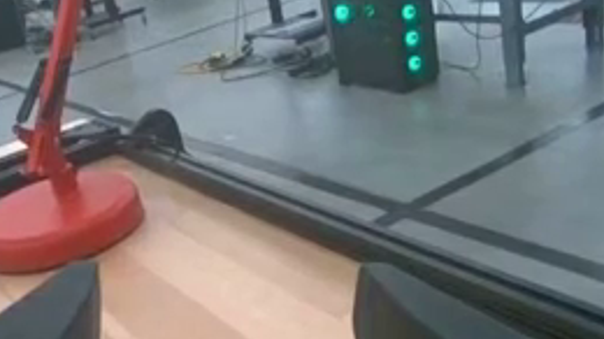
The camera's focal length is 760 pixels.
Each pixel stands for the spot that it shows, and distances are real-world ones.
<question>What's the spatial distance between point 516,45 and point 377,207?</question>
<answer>Roughly 120.0cm.</answer>
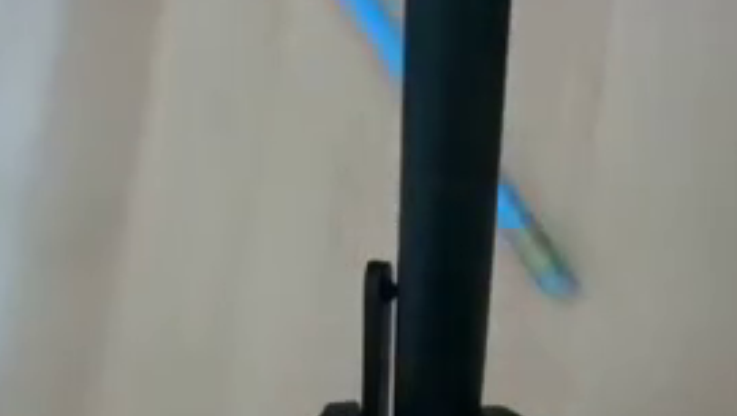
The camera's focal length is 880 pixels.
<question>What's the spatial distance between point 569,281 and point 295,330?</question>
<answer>Roughly 7.3cm.</answer>
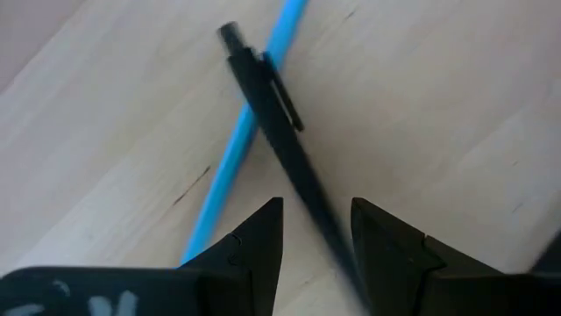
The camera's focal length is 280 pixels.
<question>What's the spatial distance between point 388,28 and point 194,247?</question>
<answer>Roughly 11.6cm.</answer>
